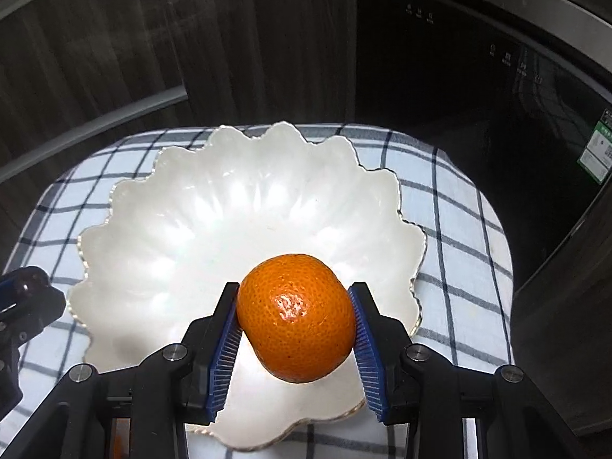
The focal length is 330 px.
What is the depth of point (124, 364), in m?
0.203
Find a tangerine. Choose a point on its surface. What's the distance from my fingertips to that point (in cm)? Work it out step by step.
Where the fingertips would meet: at (298, 292), depth ≈ 12.9 cm
Tangerine: at (295, 317), depth ≈ 9.2 cm
Forward = object depth - fingertip depth = 9.2 - 12.9 = -3.7 cm
Right of the fingertips ≈ -0.1 cm
Down from the fingertips ≈ -0.3 cm
Distance = √(forward² + right² + down²) = √((-3.7)² + (-0.1)² + (-0.3)²) = 3.7 cm
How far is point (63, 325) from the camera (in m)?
0.258
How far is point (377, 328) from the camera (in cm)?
8.7
